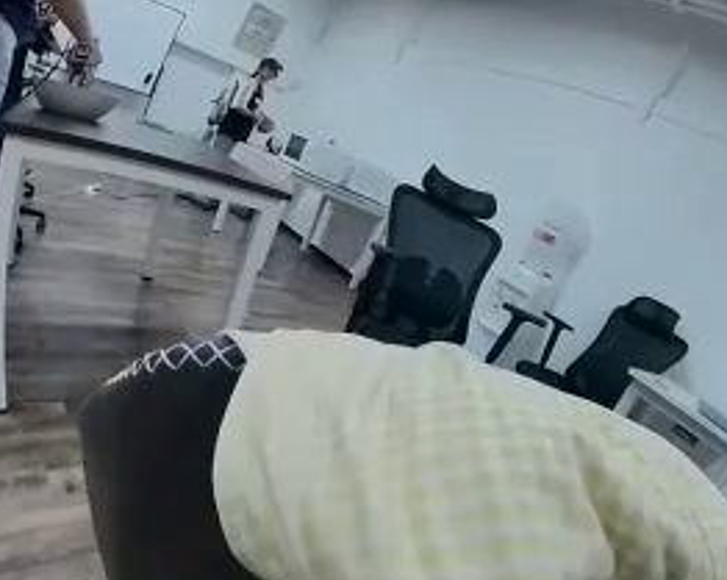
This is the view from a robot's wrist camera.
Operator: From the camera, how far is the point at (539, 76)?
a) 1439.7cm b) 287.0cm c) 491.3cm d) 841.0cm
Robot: b
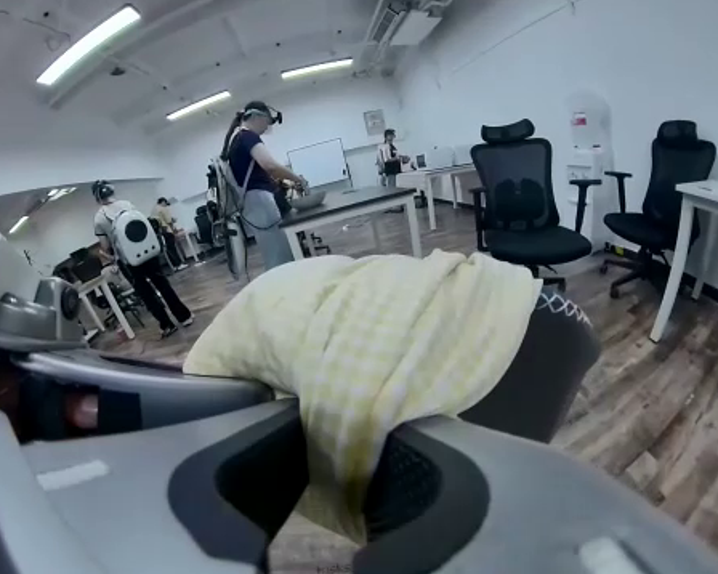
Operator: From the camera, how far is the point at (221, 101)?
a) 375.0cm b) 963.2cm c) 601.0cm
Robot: a
